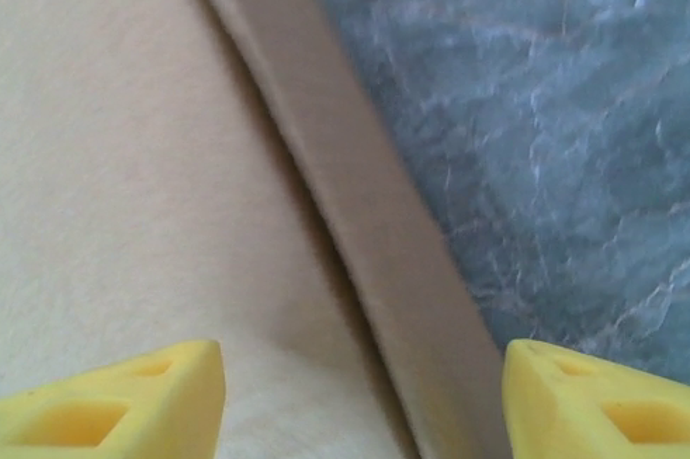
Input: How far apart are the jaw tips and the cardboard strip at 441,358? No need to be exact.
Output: 1 in
